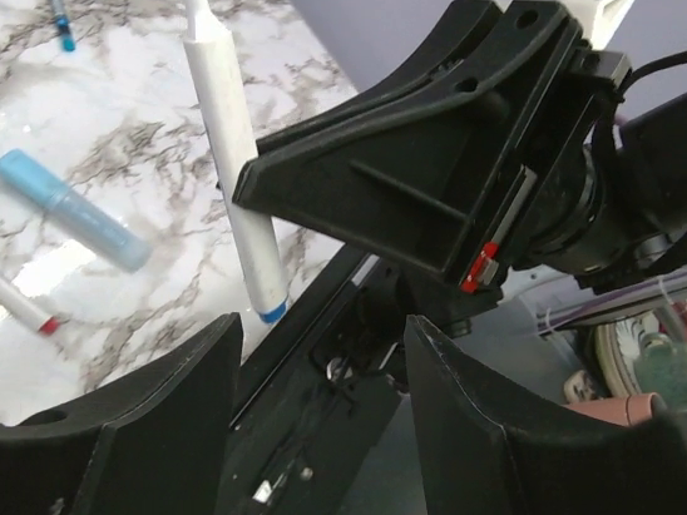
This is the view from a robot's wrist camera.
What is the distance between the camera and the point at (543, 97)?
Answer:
16.8 centimetres.
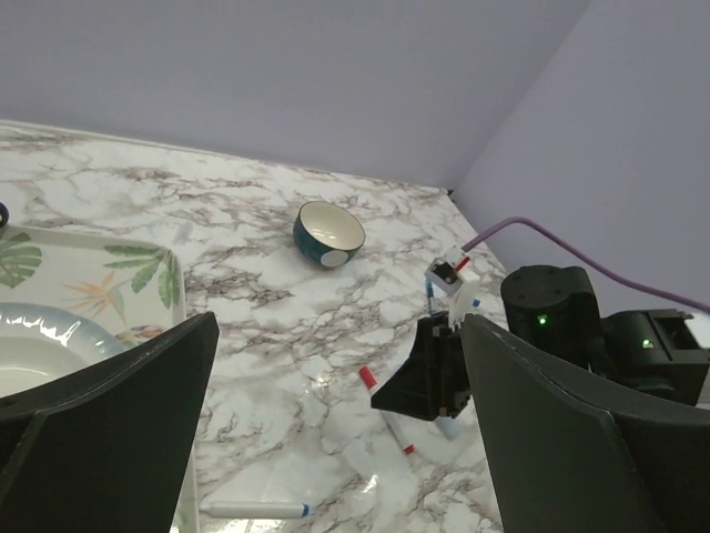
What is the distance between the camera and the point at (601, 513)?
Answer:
6.9 centimetres.
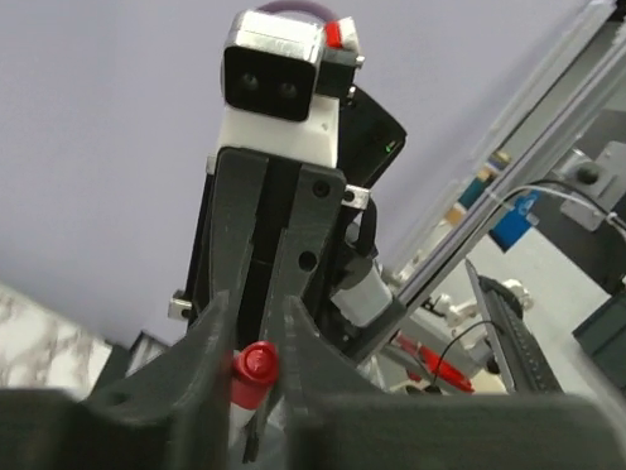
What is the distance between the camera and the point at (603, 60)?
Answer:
61.8 centimetres.
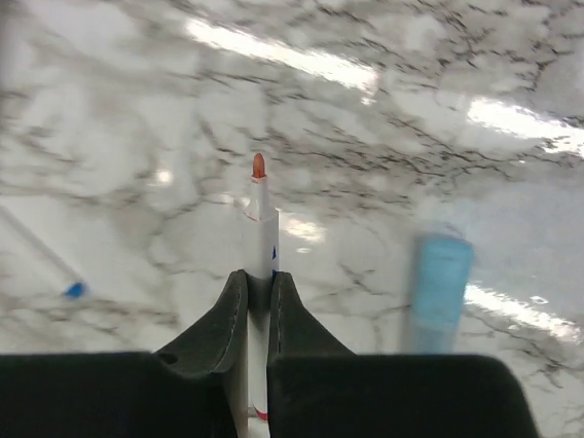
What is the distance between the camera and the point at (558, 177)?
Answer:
19.0 centimetres.
